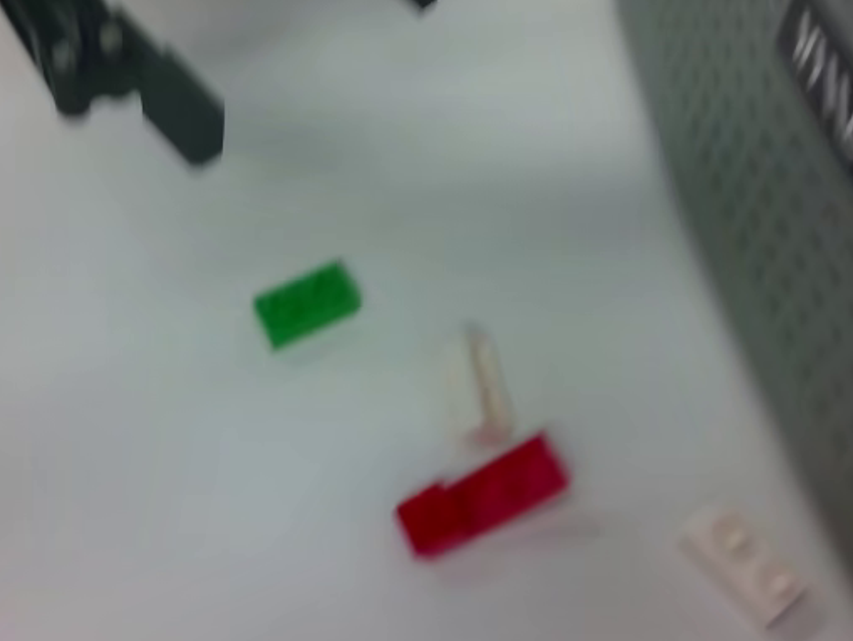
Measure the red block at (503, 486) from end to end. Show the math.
True size ~ 4.9 cm
Edge pixels: (405, 534), (559, 460)
Size in the image = sqrt((559 - 405)**2 + (534 - 460)**2) = 171 px
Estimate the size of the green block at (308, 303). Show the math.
True size ~ 3.2 cm
Edge pixels: (263, 324), (355, 282)
Size in the image = sqrt((355 - 263)**2 + (324 - 282)**2) = 101 px
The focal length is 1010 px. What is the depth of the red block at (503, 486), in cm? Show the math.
Distance = focal length * true size / size in the image = 1010 * 4.9 / 171 = 28.9 cm
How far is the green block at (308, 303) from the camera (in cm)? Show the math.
Distance = focal length * true size / size in the image = 1010 * 3.2 / 101 = 32.0 cm
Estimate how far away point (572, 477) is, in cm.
29.6
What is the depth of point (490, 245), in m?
0.33
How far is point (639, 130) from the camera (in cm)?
35.1
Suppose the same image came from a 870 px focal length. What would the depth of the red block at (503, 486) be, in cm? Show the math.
Distance = focal length * true size / size in the image = 870 * 4.9 / 171 = 24.9 cm
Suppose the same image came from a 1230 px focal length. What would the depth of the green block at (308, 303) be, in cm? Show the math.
Distance = focal length * true size / size in the image = 1230 * 3.2 / 101 = 39.0 cm
